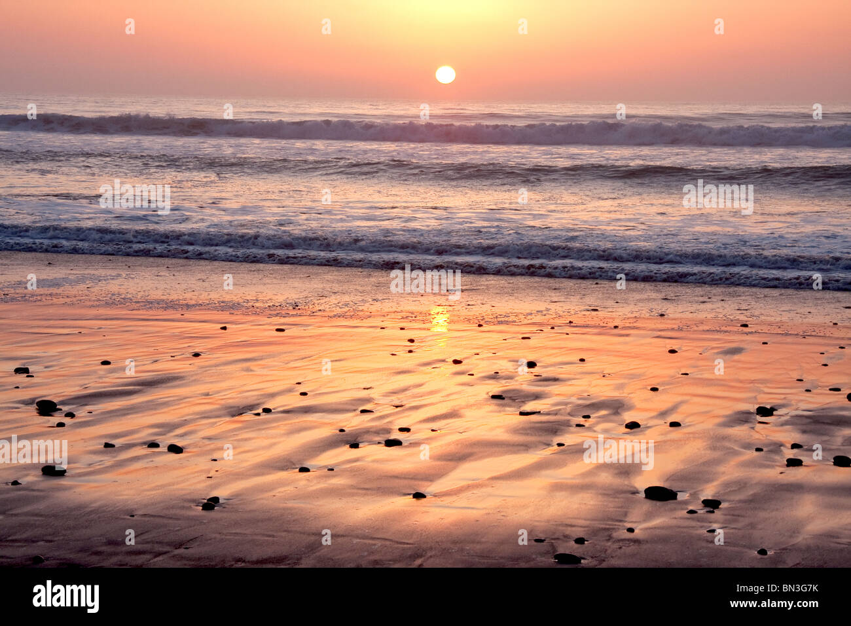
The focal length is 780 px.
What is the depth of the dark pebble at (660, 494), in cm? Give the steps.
Endpoints: (643, 493), (677, 493)
True size: about 18.4 cm
Size in pixels = 677 - 643 = 34 px
Distance = focal length * true size / size in pixels = 780 * 18.4 / 34 = 422.1 cm
